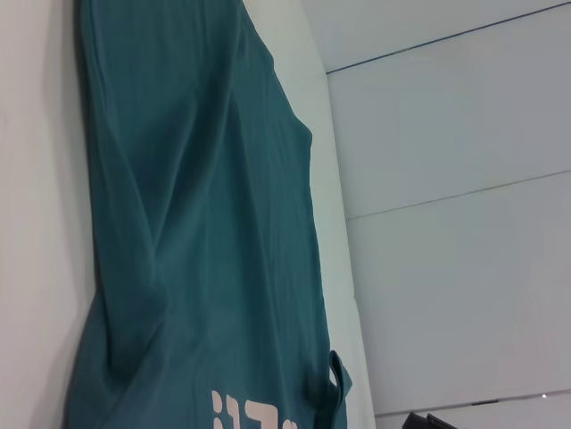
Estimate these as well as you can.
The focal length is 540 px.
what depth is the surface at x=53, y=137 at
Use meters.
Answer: 0.243 meters
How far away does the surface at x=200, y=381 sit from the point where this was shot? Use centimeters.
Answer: 30.9 centimeters
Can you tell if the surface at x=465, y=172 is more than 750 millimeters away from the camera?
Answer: Yep
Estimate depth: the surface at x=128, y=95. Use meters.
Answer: 0.311 meters
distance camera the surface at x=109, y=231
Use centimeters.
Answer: 25.0 centimeters
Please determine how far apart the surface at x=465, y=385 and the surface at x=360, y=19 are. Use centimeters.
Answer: 75.1 centimeters
